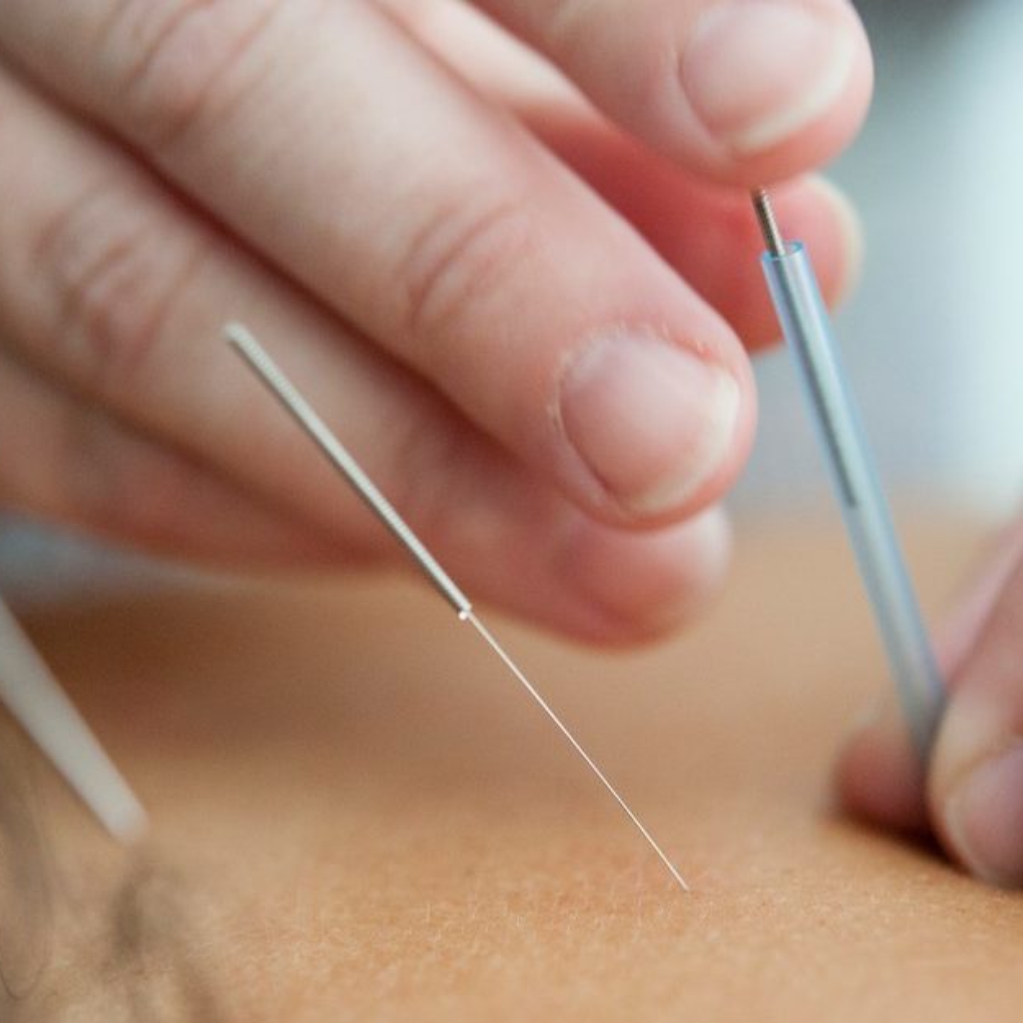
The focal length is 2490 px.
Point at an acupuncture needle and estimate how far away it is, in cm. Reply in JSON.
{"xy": [855, 480], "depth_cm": 18.0}
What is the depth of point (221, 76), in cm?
19.7
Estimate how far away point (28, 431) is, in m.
0.239
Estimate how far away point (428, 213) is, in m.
0.194
